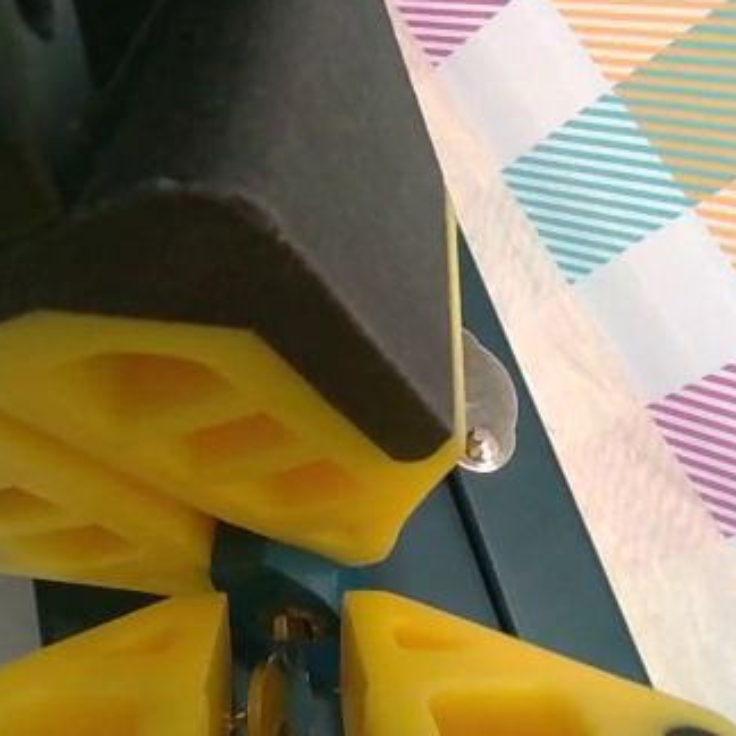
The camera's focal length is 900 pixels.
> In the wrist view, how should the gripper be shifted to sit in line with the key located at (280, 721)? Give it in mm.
In the plane perpendicular to the gripper's axis, the tool must move to align with the key located at (280, 721) by 1 millimeter left and 4 millimeters down.
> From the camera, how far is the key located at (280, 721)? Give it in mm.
From the lens, the key located at (280, 721) is about 88 millimeters away.
